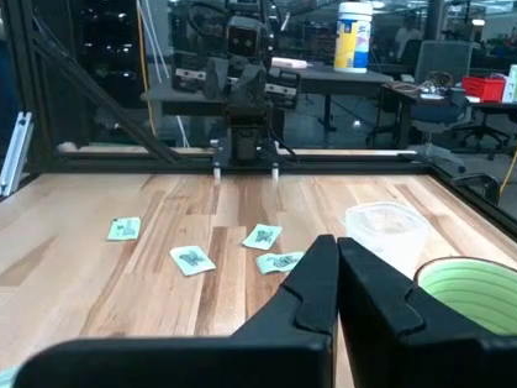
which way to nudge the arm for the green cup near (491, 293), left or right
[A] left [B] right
[B]
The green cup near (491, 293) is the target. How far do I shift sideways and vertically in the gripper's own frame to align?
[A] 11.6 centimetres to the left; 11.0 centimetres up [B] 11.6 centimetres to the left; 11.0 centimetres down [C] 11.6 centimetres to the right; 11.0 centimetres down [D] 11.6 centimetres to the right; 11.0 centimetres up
[C]
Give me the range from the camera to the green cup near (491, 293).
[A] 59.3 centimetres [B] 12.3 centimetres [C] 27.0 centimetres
[C]
